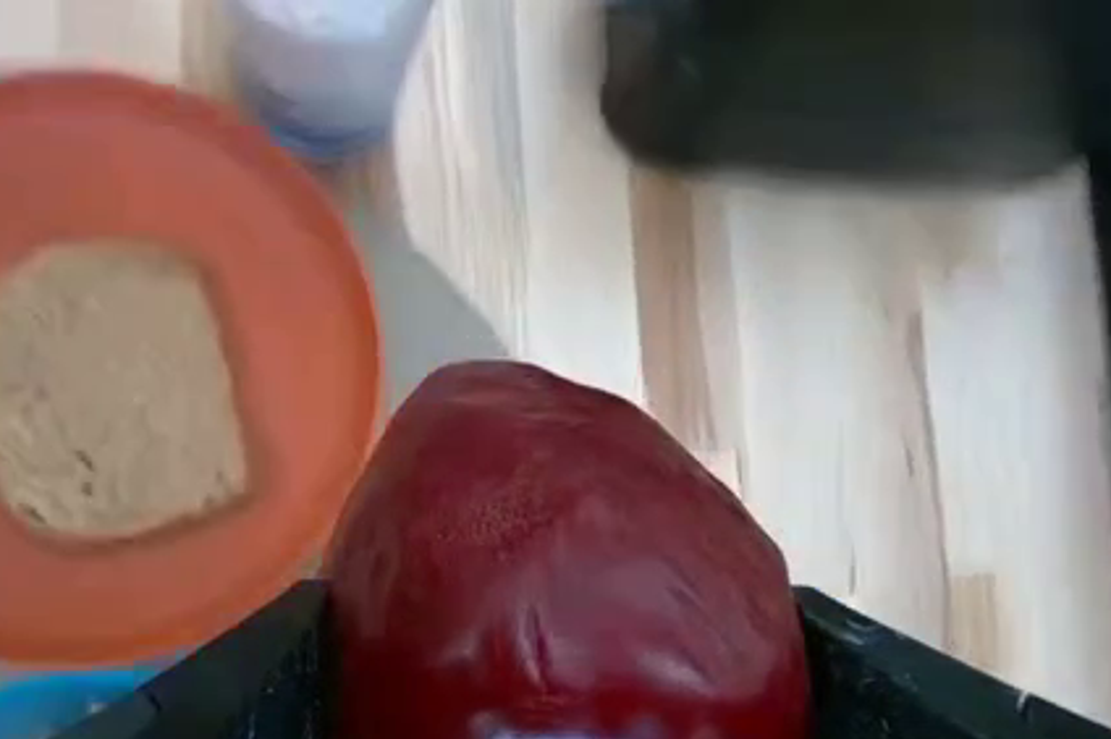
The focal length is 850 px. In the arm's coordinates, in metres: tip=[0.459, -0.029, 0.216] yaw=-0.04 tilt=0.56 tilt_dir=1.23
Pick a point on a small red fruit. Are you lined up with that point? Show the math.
Small red fruit: pixel (546, 653)
Where the gripper would land: (565, 622)
Offset right in the image ≈ -0.011 m
Offset up in the image ≈ -0.003 m
Image right, in the arm's axes = (cos(yaw), sin(yaw)) = (cos(-0.04), sin(-0.04)) = (0.999, -0.040)
Image up, in the arm's axes = (-sin(yaw), cos(yaw)) = (0.040, 0.999)
Move = offset right * image right + offset up * image up = -0.011 * (0.999, -0.040) + (-0.003) * (0.040, 0.999) = (-0.011, -0.003) m
New position = tip + move = (0.459, -0.029) + (-0.011, -0.003) = (0.448, -0.032) m
Distance to move = sqrt((-0.011)^2 + (-0.003)^2) = 0.011 m
Lined up (within 0.02 m)? 0.011 < 0.02, so yes
